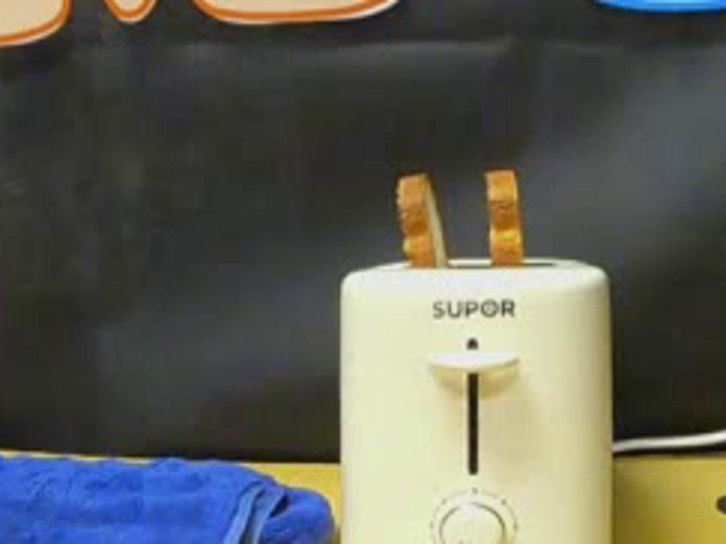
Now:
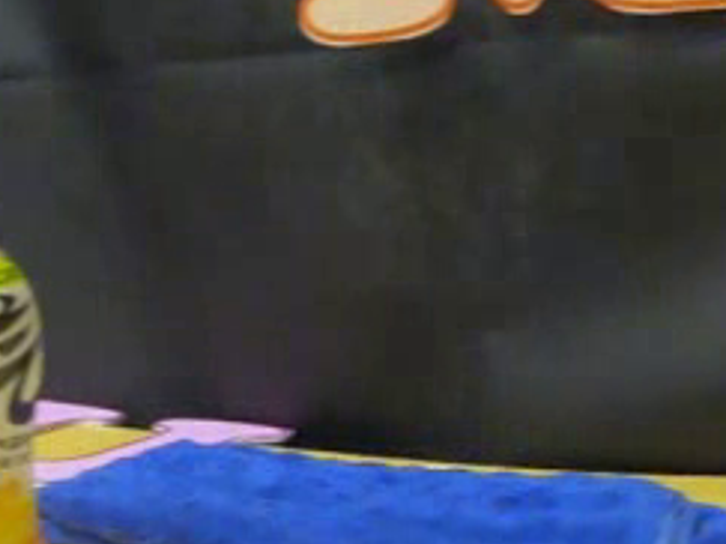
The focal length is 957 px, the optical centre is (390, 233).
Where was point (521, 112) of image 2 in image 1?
[128, 116]
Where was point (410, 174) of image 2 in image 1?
[20, 176]
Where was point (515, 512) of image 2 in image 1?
[102, 495]
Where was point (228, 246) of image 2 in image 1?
out of view
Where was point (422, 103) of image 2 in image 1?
[36, 106]
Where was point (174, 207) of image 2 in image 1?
out of view
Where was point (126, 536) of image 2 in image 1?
out of view
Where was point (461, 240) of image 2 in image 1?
[67, 240]
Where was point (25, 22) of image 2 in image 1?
out of view
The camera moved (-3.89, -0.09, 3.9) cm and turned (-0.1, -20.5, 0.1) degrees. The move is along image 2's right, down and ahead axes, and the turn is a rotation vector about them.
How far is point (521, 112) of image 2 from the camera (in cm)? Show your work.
In image 1: (128, 116)
Lens distortion: too large to triangulate
Estimated depth: about 70.9 cm
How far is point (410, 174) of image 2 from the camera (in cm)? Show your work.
In image 1: (20, 176)
Lens distortion: too large to triangulate
Estimated depth: about 74.9 cm
